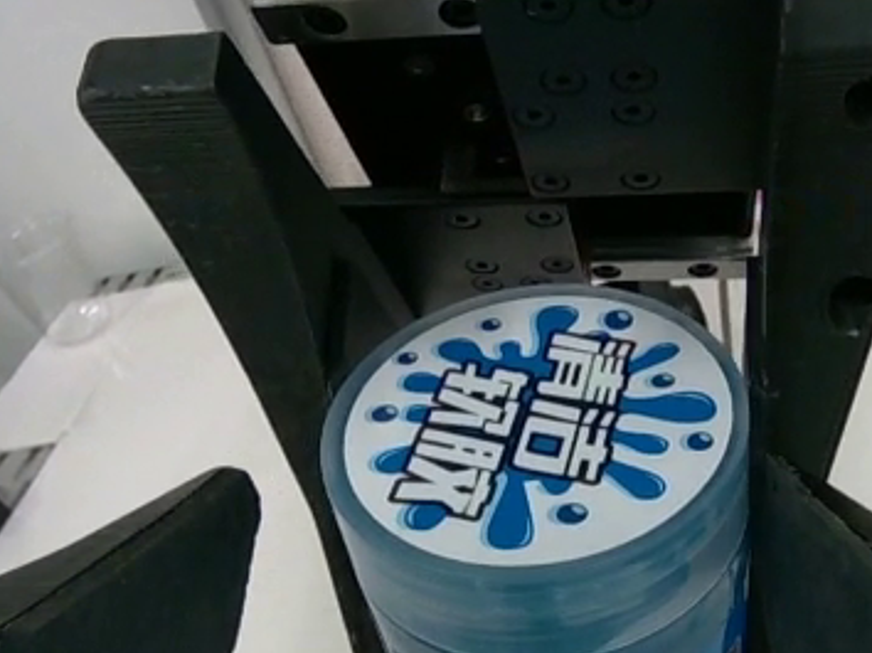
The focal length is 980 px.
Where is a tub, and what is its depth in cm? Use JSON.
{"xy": [543, 550], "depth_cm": 12.4}
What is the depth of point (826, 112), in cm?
12.1
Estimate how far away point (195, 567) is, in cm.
12.4
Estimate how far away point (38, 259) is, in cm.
79.6
